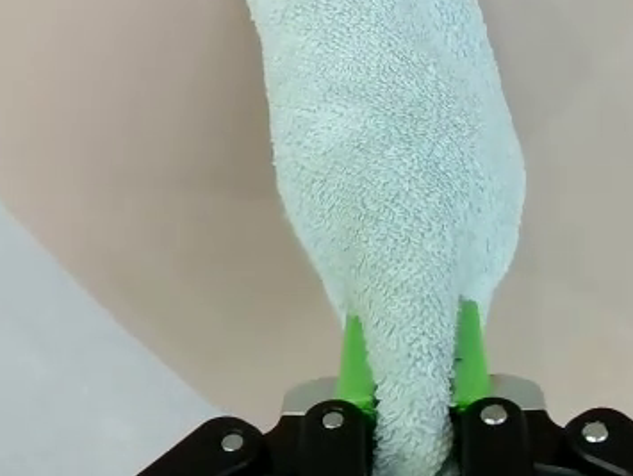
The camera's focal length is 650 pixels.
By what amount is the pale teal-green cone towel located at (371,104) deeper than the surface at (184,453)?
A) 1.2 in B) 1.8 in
B
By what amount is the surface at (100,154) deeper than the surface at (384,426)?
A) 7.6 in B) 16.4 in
A
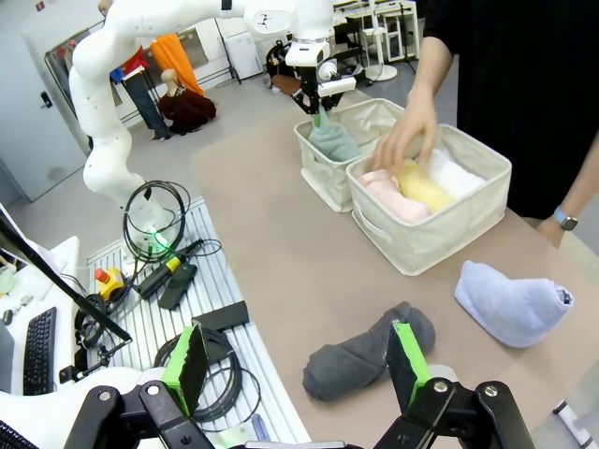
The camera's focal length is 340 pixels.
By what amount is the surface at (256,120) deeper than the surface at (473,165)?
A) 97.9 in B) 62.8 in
A
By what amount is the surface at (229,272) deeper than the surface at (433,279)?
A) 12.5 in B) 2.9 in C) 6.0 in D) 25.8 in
A
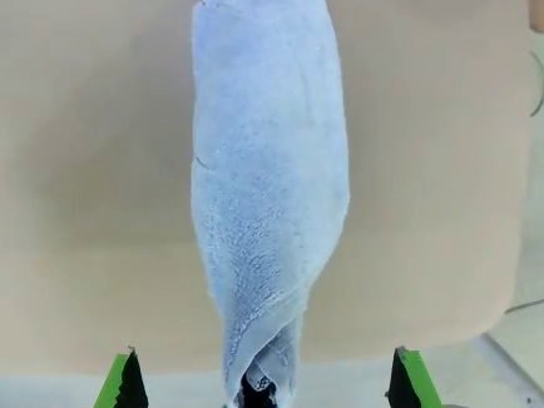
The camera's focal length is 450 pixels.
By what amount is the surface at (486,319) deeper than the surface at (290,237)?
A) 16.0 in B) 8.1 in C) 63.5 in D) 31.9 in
B
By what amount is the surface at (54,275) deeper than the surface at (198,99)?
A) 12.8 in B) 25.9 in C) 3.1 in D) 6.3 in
C
